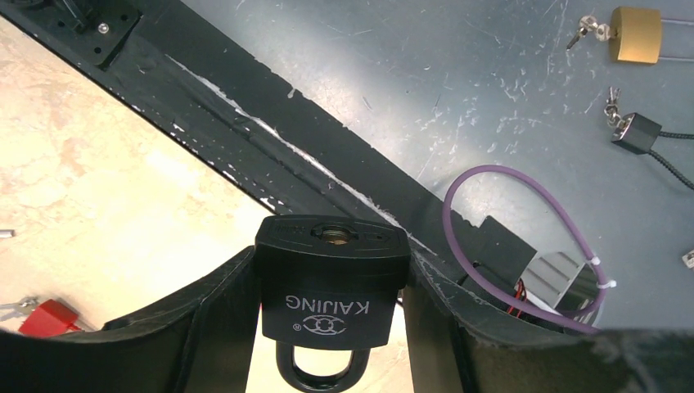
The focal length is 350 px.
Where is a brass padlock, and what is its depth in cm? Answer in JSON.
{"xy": [637, 22], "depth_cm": 36.3}
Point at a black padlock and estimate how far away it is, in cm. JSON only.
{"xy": [331, 261], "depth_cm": 11.8}
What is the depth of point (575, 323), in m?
0.359
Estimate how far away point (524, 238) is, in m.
0.368
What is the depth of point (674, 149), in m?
0.376
